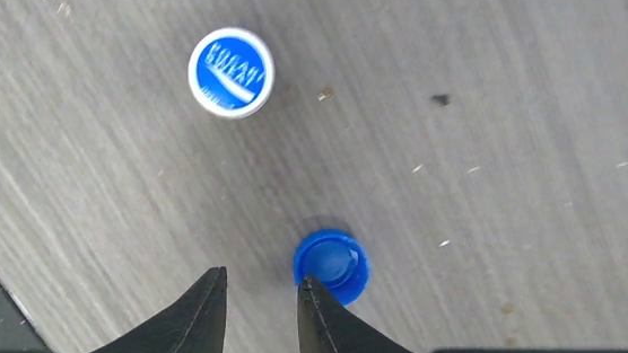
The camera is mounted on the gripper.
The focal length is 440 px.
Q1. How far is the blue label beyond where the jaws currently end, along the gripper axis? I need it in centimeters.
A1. 5.7

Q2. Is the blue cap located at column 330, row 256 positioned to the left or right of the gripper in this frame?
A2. right

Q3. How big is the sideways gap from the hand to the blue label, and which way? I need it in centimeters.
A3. left 1.1

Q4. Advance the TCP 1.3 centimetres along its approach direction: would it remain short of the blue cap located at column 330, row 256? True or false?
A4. true

